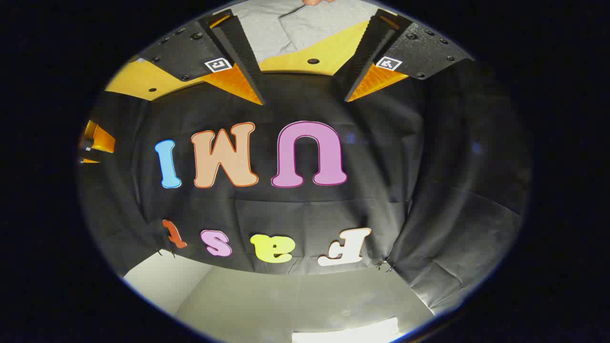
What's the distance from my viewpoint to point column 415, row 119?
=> 55.3 centimeters.
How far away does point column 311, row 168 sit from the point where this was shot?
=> 63.1 centimeters.
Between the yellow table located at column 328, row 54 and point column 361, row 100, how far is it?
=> 28.5 centimeters.
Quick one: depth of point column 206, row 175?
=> 60.1 centimeters.
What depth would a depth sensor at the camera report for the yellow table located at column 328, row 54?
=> 43.7 centimeters.
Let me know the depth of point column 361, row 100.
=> 60.7 centimeters.
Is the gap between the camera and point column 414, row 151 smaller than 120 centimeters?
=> Yes.
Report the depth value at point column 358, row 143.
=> 63.0 centimeters.
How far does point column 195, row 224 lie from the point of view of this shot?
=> 66.2 centimeters.
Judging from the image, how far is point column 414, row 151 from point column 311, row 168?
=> 50.9 centimeters.
